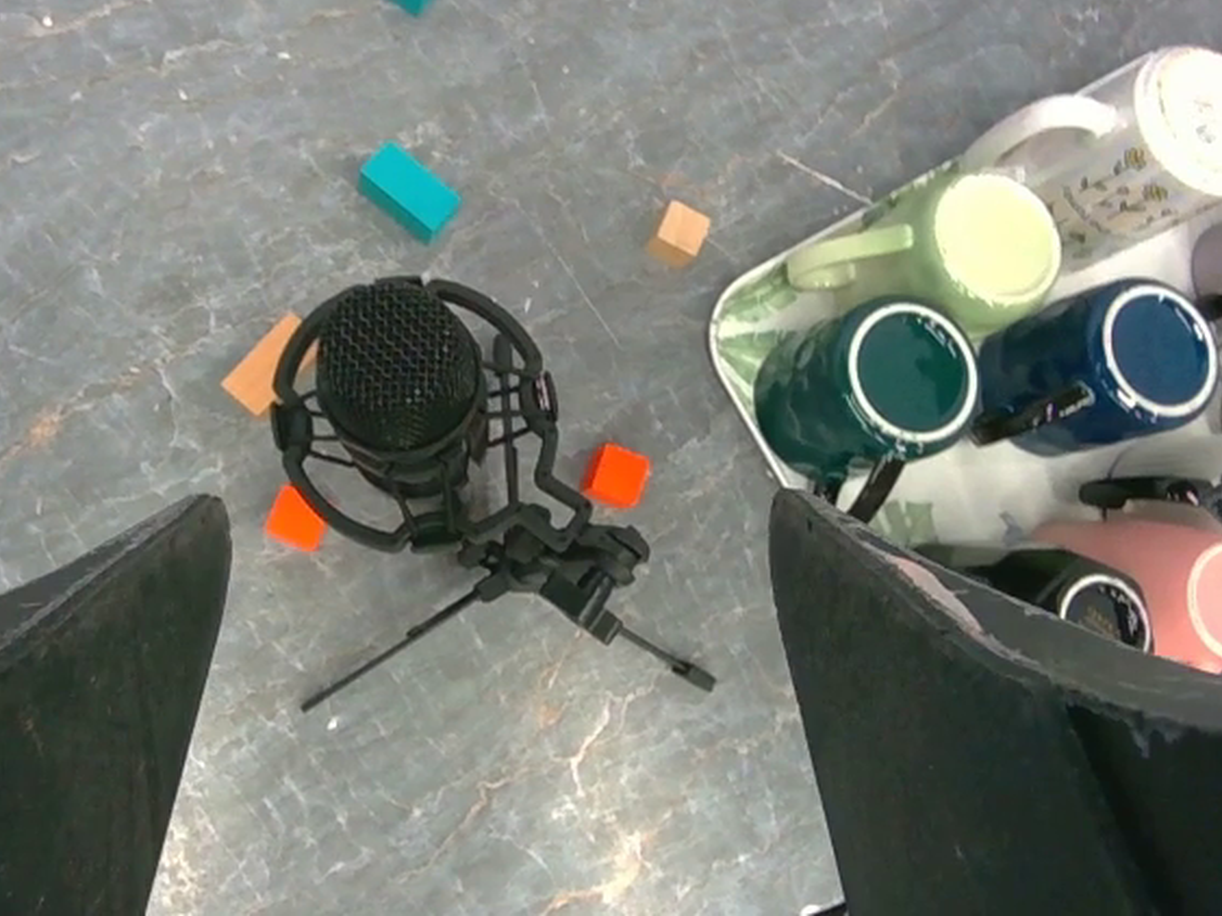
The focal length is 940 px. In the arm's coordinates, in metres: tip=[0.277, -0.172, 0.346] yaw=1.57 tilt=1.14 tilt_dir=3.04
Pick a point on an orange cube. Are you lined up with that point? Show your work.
Orange cube: pixel (617, 465)
Spot straight below the gripper: (368, 597)
Gap right in the picture ≈ 0.124 m
Gap up in the picture ≈ 0.065 m
Picture right, in the arm's axes = (cos(yaw), sin(yaw)) = (cos(1.57), sin(1.57)) = (0.001, 1.000)
Picture up, in the arm's axes = (-sin(yaw), cos(yaw)) = (-1.000, 0.001)
Move = gap right × picture right + gap up × picture up = 0.124 × (0.001, 1.000) + 0.065 × (-1.000, 0.001) = (-0.065, 0.124) m
Goal = tip + move = (0.277, -0.172) + (-0.065, 0.124) = (0.212, -0.048) m
Distance to move = √((-0.065)² + 0.124²) = 0.140 m
Lined up (within 0.02 m)? 0.140 ≥ 0.02, so no
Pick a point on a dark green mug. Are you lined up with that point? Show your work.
Dark green mug: pixel (867, 383)
Spot straight below the gripper: (368, 597)
Gap right in the picture ≈ 0.228 m
Gap up in the picture ≈ 0.096 m
Picture right, in the arm's axes = (cos(yaw), sin(yaw)) = (cos(1.57), sin(1.57)) = (0.001, 1.000)
Picture up, in the arm's axes = (-sin(yaw), cos(yaw)) = (-1.000, 0.001)
Move = gap right × picture right + gap up × picture up = 0.228 × (0.001, 1.000) + 0.096 × (-1.000, 0.001) = (-0.096, 0.228) m
Goal = tip + move = (0.277, -0.172) + (-0.096, 0.228) = (0.181, 0.056) m
Distance to move = √((-0.096)² + 0.228²) = 0.247 m
Lined up (within 0.02 m)? 0.247 ≥ 0.02, so no
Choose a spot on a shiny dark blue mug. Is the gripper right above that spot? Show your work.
Shiny dark blue mug: pixel (1097, 372)
Spot straight below the gripper: (368, 597)
Gap right in the picture ≈ 0.360 m
Gap up in the picture ≈ 0.108 m
Picture right, in the arm's axes = (cos(yaw), sin(yaw)) = (cos(1.57), sin(1.57)) = (0.001, 1.000)
Picture up, in the arm's axes = (-sin(yaw), cos(yaw)) = (-1.000, 0.001)
Move = gap right × picture right + gap up × picture up = 0.360 × (0.001, 1.000) + 0.108 × (-1.000, 0.001) = (-0.108, 0.360) m
Goal = tip + move = (0.277, -0.172) + (-0.108, 0.360) = (0.169, 0.188) m
Distance to move = √((-0.108)² + 0.360²) = 0.376 m
Lined up (within 0.02 m)? 0.376 ≥ 0.02, so no
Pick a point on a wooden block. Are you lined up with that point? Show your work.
Wooden block: pixel (673, 244)
Spot straight below the gripper: (368, 597)
Gap right in the picture ≈ 0.159 m
Gap up in the picture ≈ 0.188 m
Picture right, in the arm's axes = (cos(yaw), sin(yaw)) = (cos(1.57), sin(1.57)) = (0.001, 1.000)
Picture up, in the arm's axes = (-sin(yaw), cos(yaw)) = (-1.000, 0.001)
Move = gap right × picture right + gap up × picture up = 0.159 × (0.001, 1.000) + 0.188 × (-1.000, 0.001) = (-0.188, 0.159) m
Goal = tip + move = (0.277, -0.172) + (-0.188, 0.159) = (0.089, -0.013) m
Distance to move = √((-0.188)² + 0.159²) = 0.246 m
Lined up (within 0.02 m)? 0.246 ≥ 0.02, so no
